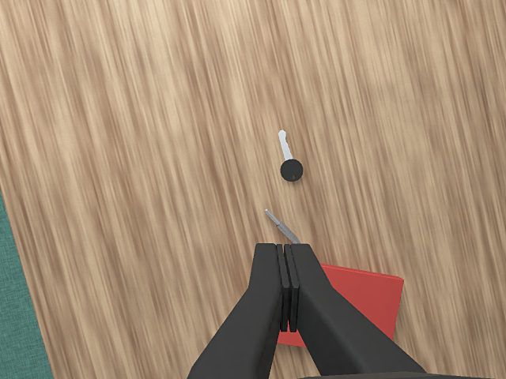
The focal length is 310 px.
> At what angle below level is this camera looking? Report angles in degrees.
85
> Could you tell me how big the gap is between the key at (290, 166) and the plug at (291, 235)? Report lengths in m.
0.031
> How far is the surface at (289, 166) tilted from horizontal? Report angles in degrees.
0
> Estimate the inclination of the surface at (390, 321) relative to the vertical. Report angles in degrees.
90
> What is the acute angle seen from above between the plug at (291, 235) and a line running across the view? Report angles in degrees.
47
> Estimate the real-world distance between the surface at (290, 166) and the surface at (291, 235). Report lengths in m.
0.063
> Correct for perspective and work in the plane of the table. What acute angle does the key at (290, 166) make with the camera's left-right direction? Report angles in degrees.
66
